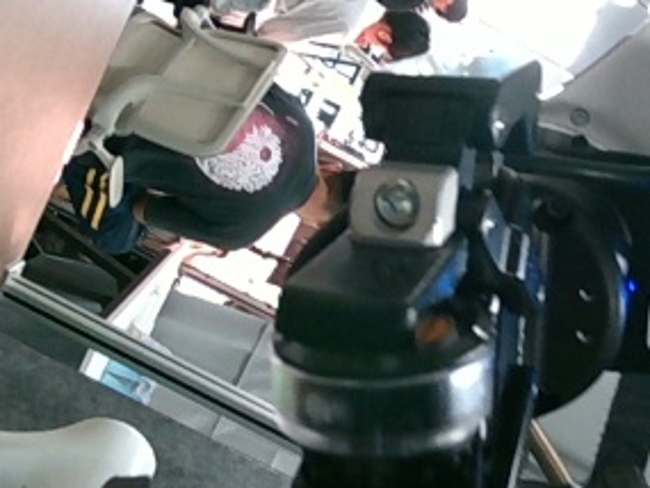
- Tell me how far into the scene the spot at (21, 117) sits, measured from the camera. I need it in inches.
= 49.4
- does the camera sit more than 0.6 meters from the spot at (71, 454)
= Yes
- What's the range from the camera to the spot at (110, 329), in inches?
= 64.6
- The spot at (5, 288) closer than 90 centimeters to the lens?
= No
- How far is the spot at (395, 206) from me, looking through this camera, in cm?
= 14.7
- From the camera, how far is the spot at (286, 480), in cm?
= 163.7
